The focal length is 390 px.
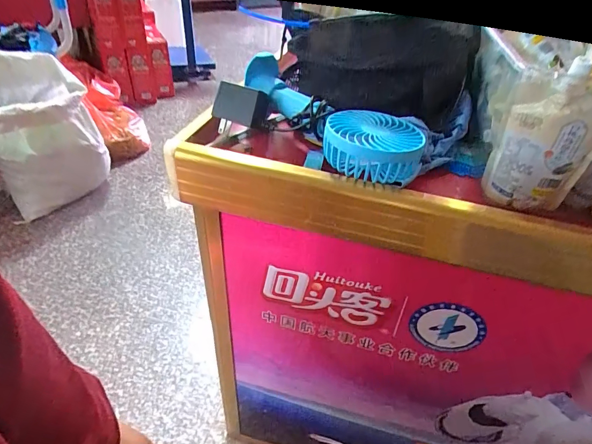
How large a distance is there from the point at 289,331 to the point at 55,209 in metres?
1.030

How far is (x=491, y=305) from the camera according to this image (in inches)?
16.71

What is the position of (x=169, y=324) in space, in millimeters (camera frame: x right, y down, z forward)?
(-325, 266, 1036)

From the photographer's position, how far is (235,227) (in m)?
0.456

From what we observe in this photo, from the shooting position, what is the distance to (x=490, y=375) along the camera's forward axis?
0.498m

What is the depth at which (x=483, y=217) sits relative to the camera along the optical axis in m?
0.355

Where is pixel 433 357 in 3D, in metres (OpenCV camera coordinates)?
(0.184, 0.182, 0.511)

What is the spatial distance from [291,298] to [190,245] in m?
0.793

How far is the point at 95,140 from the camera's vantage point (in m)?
1.265

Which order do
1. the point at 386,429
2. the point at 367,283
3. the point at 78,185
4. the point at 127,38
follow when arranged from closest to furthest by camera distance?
1. the point at 367,283
2. the point at 386,429
3. the point at 78,185
4. the point at 127,38

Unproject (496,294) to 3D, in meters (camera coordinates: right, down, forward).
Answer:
(0.218, 0.079, 0.410)

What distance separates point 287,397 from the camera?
2.236 feet

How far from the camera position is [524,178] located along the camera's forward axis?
1.203ft

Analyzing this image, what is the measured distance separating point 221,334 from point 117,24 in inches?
55.81

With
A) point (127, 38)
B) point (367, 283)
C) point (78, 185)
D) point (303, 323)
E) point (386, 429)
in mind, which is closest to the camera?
point (367, 283)

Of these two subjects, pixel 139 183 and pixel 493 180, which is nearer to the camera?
pixel 493 180

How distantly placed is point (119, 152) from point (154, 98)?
442mm

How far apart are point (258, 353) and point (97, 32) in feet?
5.282

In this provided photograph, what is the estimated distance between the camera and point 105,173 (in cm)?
132.7

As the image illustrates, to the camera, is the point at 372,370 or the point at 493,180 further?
the point at 372,370

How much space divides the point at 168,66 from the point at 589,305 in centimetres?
179.2

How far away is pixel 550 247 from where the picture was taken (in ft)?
1.137

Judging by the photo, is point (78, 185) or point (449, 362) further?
point (78, 185)
